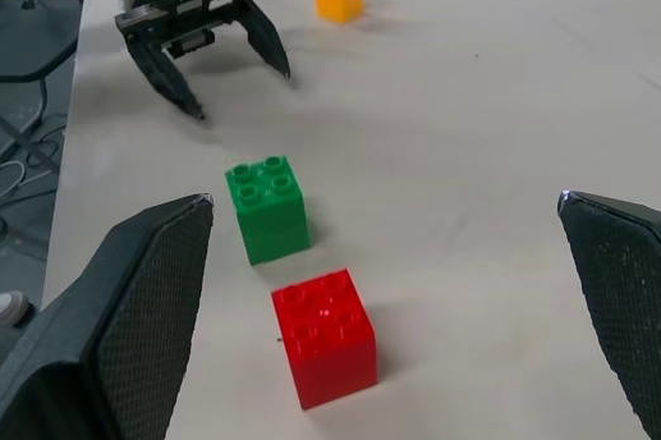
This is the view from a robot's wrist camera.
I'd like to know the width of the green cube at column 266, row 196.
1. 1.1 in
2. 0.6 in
1.
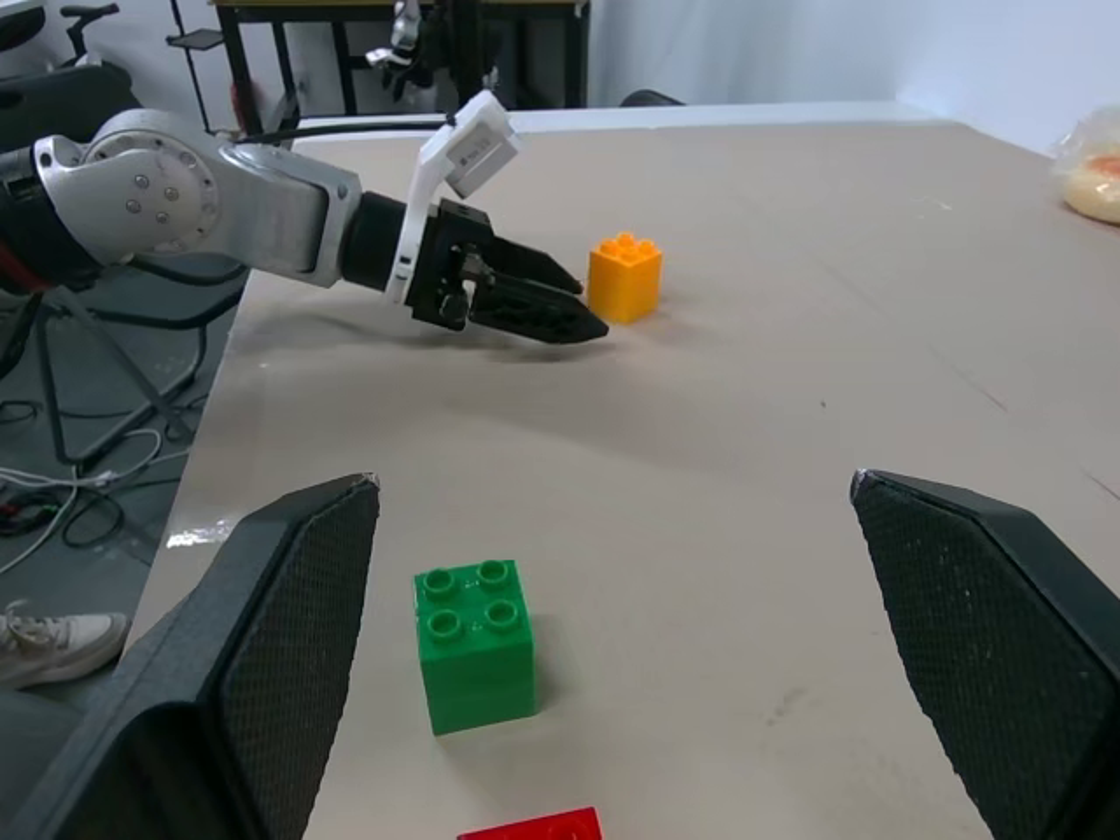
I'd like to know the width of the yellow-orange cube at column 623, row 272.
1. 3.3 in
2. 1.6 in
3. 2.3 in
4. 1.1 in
2.
